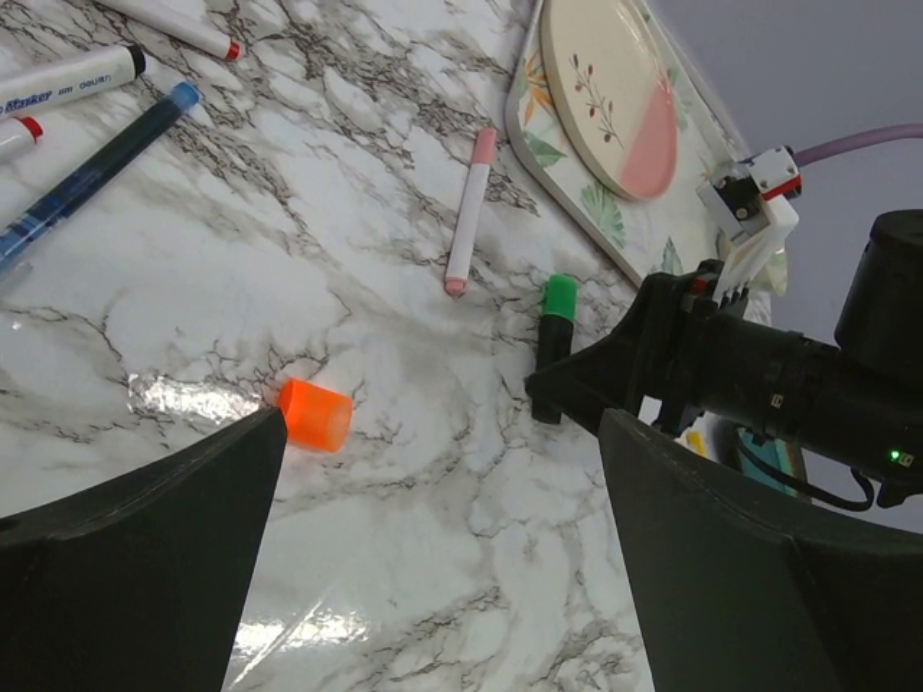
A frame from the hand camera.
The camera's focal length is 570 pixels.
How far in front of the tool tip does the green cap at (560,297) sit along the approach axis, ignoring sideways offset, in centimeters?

21 centimeters forward.

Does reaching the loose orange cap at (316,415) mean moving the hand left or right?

Hmm, left.

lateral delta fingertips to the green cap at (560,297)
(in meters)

Looks like 0.07 meters right.

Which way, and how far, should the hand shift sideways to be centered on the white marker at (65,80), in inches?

I'd say 5 inches left.

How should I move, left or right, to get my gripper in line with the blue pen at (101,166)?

Left for the blue pen at (101,166).

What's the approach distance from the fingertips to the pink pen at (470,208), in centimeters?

Approx. 21 centimeters.

